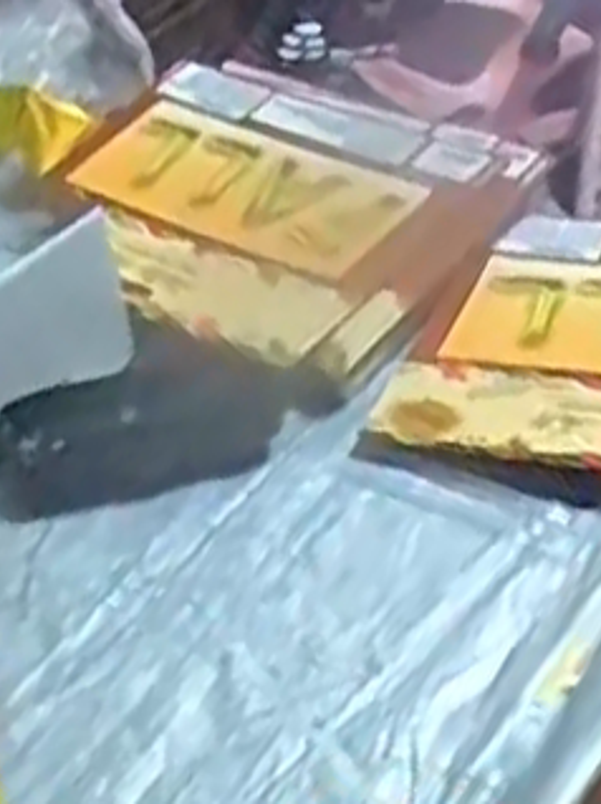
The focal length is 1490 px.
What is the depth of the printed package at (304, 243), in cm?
69.0
